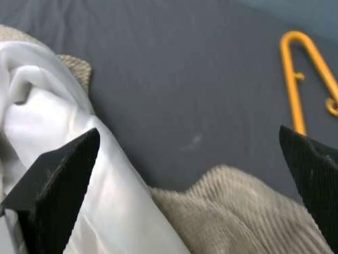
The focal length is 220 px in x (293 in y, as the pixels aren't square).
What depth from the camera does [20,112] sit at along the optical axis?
0.20 meters

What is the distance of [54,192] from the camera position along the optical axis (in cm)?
8.0

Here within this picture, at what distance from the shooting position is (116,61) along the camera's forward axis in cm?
35.4

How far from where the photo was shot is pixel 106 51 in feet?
1.20

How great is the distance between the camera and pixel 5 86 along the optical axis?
7.92 inches

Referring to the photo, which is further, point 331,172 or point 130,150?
point 130,150

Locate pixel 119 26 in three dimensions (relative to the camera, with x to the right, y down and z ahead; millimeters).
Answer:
(-86, -132, 389)

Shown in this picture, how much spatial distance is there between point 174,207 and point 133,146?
0.344 ft

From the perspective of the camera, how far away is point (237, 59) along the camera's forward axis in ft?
1.15

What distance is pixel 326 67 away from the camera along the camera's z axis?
1.060 feet

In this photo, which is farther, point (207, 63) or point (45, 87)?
point (207, 63)

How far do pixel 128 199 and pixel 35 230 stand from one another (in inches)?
4.35

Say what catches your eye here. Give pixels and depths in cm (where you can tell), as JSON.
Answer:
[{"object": "white garment", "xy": [38, 129], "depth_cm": 19.3}, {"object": "beige cloth", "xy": [247, 230]}]

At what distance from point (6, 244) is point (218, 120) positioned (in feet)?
0.88

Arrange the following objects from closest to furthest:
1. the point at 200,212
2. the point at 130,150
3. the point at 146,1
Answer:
the point at 200,212 < the point at 130,150 < the point at 146,1

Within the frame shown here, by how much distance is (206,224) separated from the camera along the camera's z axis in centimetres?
19.7

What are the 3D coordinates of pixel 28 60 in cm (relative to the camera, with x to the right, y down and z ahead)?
(-13.5, -4.8, 21.2)

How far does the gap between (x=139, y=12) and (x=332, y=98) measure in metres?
0.33
